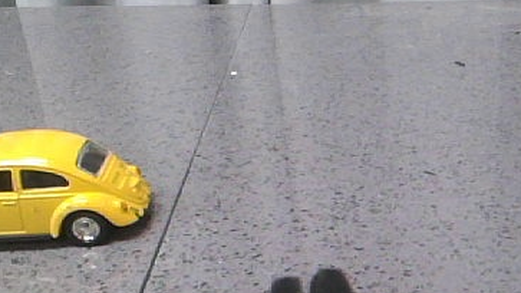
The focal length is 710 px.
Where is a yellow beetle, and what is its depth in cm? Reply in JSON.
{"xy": [30, 183], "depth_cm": 29.3}
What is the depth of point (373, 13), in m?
0.643
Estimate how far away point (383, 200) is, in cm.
33.0
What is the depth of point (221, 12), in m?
0.660
